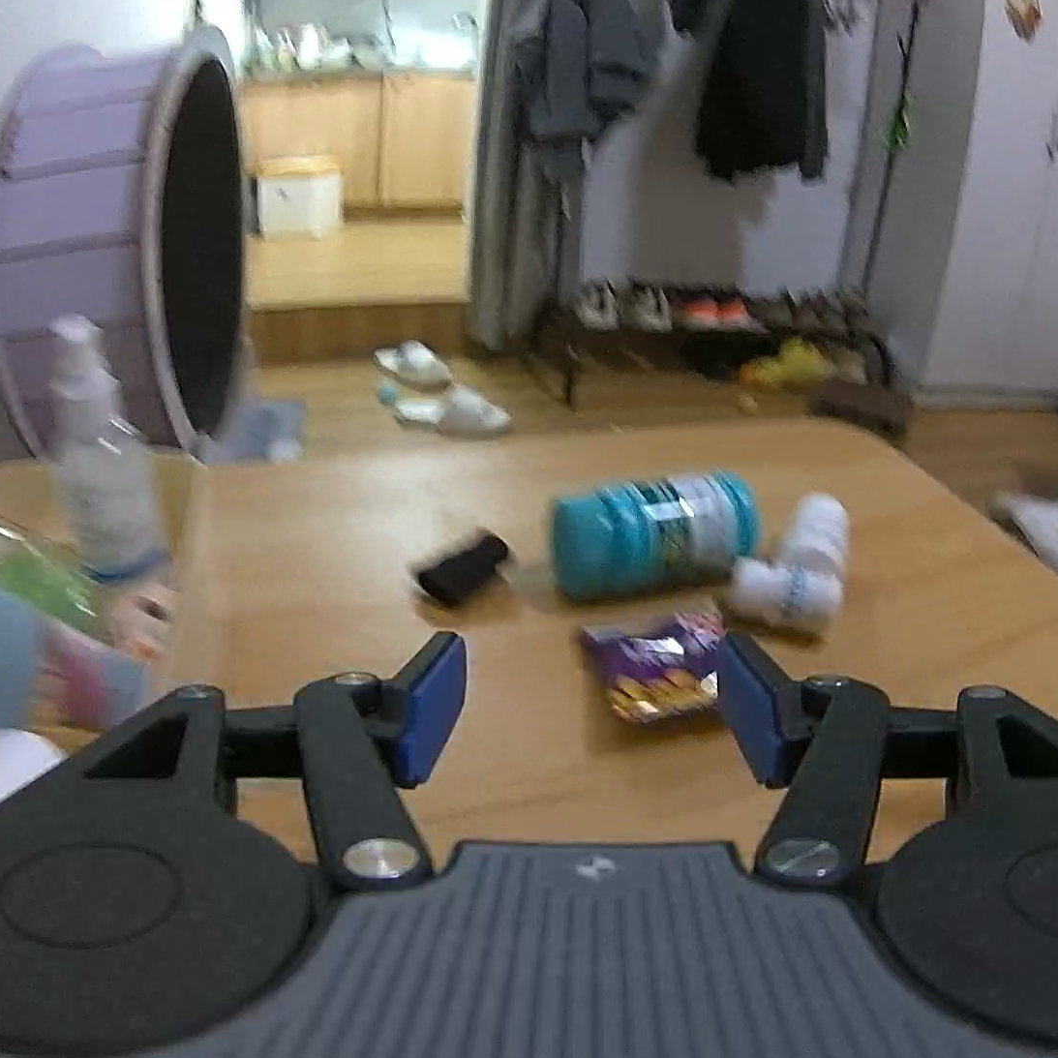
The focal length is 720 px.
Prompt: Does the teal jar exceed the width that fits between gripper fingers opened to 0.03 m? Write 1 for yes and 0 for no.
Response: 1

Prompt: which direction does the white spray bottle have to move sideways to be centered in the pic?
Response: Right.

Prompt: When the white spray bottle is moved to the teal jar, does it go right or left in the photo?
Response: Right.

